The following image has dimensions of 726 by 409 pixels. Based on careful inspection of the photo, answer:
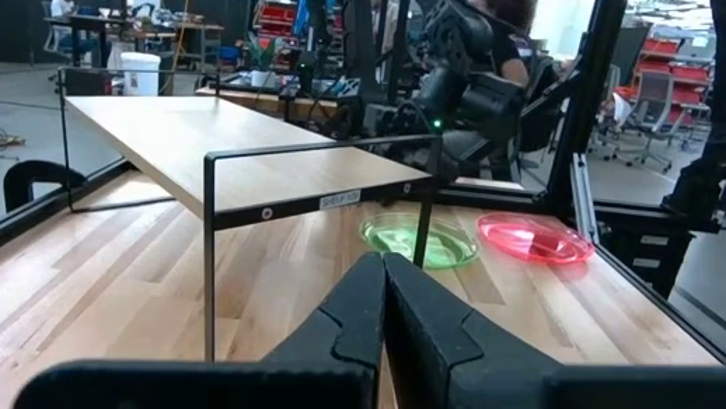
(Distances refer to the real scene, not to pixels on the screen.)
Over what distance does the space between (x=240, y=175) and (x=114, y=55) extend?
5042 millimetres

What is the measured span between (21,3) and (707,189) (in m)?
5.606

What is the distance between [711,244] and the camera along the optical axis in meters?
3.334

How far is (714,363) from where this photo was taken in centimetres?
43.5

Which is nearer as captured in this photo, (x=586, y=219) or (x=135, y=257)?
(x=135, y=257)

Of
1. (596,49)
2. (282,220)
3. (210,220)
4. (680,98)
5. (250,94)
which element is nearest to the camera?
(210,220)

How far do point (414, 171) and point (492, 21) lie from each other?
1.107 feet

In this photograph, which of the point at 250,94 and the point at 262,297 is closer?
the point at 262,297

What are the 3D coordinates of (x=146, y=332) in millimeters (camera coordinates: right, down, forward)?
(-184, 109, 378)

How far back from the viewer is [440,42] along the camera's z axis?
59.0 cm

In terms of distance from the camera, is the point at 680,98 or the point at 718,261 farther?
the point at 680,98

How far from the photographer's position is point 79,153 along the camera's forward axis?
3.111 metres

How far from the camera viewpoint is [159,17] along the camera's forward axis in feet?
14.723

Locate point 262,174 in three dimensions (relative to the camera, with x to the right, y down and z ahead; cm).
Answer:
(-7.6, -2.3, 34.2)

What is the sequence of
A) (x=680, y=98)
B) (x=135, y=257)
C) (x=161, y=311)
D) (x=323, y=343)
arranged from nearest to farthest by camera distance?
(x=323, y=343), (x=161, y=311), (x=135, y=257), (x=680, y=98)

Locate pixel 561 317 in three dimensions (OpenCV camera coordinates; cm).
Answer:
(20.7, 11.8, 48.3)

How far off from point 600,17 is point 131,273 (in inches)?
29.13

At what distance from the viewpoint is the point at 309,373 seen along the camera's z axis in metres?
0.035

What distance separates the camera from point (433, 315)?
0.238 feet

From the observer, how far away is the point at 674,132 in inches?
178.95

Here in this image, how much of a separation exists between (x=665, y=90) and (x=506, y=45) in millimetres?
4592

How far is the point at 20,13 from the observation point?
4.271 metres

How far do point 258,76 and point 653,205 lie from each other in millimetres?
1583
